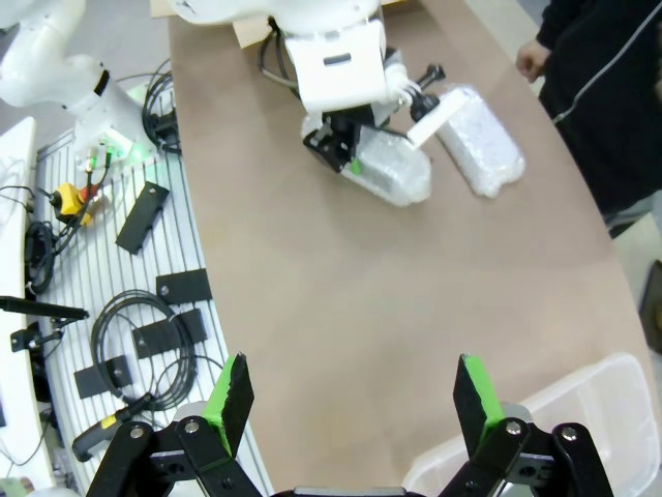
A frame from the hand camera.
Operator: What depth would a depth sensor at the camera report for pixel (534,209)? Reply in plain English.
Robot: The camera's distance to pixel (534,209) comes out to 49.1 centimetres.
Operator: Give me the range from the camera to pixel (435,269). Reply in plain English.
Robot: In this image, the depth of pixel (435,269) is roughly 48.6 centimetres.
Operator: How far does pixel (582,243) lie from the point of view of this shot? Reply in plain English.
Robot: The camera is separated from pixel (582,243) by 47.1 centimetres.
Operator: How far back from the lens is pixel (645,329)? Reply in plain English.
Robot: From the lens, pixel (645,329) is about 123.6 centimetres away.
